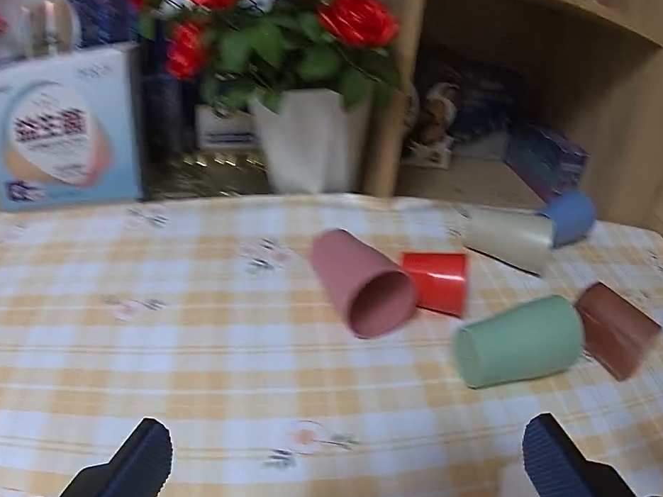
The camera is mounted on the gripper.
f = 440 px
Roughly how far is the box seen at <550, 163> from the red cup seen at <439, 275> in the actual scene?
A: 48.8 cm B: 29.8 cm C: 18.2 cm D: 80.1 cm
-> A: 48.8 cm
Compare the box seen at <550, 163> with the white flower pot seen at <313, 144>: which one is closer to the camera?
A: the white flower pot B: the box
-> A: the white flower pot
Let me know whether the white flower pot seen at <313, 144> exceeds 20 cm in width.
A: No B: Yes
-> A: No
